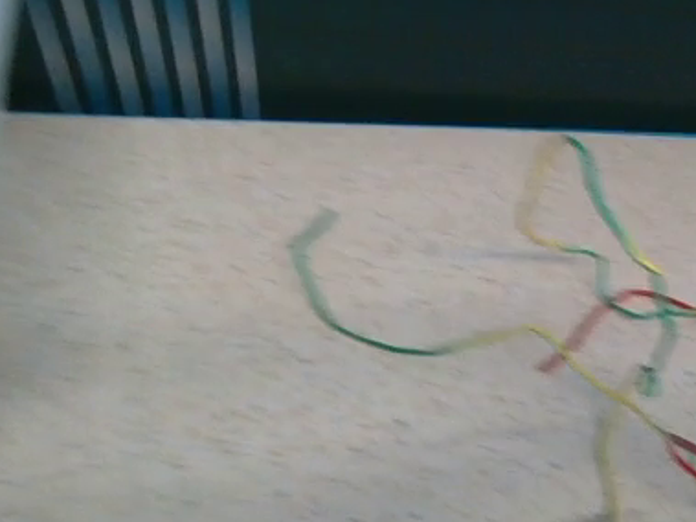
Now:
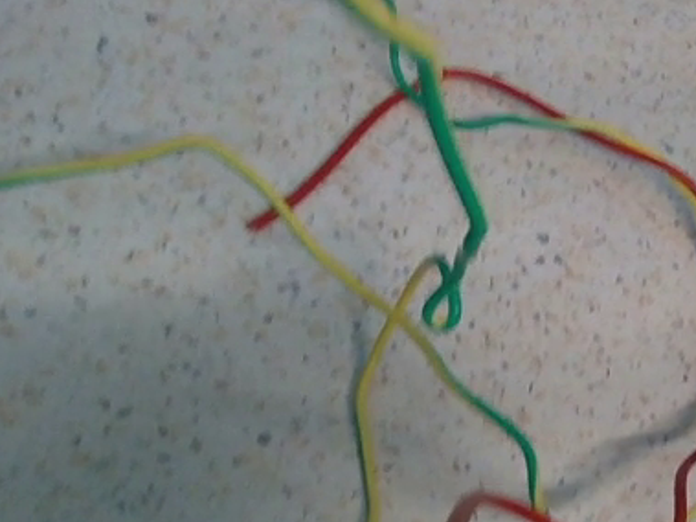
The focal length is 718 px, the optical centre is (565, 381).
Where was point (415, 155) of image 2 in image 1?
[616, 334]
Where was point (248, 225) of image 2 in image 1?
[541, 369]
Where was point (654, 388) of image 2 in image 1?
out of view
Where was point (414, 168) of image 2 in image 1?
[616, 341]
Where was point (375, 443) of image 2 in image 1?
[609, 471]
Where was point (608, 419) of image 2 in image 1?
out of view
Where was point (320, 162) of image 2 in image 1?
[570, 340]
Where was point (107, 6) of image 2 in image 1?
[468, 276]
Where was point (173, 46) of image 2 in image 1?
[497, 291]
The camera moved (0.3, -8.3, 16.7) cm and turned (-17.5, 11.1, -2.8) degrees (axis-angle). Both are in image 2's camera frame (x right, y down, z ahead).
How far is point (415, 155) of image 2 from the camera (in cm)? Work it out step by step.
In image 1: (616, 334)
Lens distortion: small
Without the rotation = (616, 334) rotated by (17.5, -11.1, 2.8) degrees = (482, 100)
Parallax in x = 482 - 415 = 67 px
Pixels from centre = 482 - 565 = -83 px
Depth = (focal length × move right - pixels from centre × move ahead) / parallax = (718 × 0.3 - (-83) × 16.7) / 67 = (215.4 - (-1386.1)) / 67 = 1601.5 / 67 = 23.9 cm
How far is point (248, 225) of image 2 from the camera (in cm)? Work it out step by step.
In image 1: (541, 369)
Lens distortion: small
Without the rotation = (541, 369) rotated by (17.5, -11.1, 2.8) degrees = (399, 132)
Parallax in x = 399 - 248 = 151 px
Pixels from centre = 399 - 565 = -166 px
Depth = (focal length × move right - pixels from centre × move ahead) / parallax = (718 × 0.3 - (-166) × 16.7) / 151 = (215.4 - (-2772.2)) / 151 = 2987.6 / 151 = 19.8 cm
